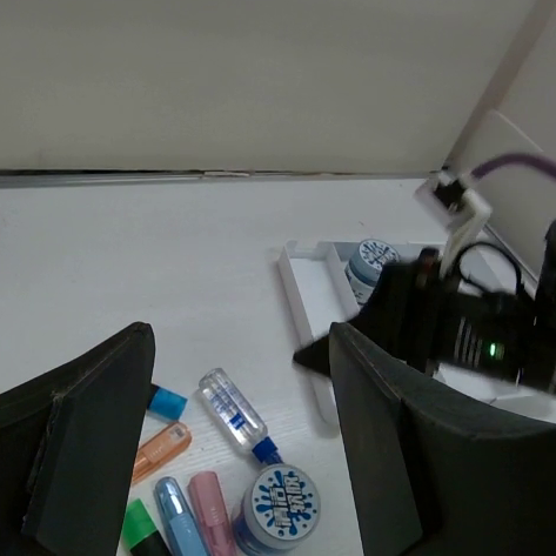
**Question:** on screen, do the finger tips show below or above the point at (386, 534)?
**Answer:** Above.

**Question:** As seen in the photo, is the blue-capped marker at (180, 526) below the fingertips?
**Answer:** Yes.

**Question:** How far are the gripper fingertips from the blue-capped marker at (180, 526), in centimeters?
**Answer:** Around 32.6 centimeters.

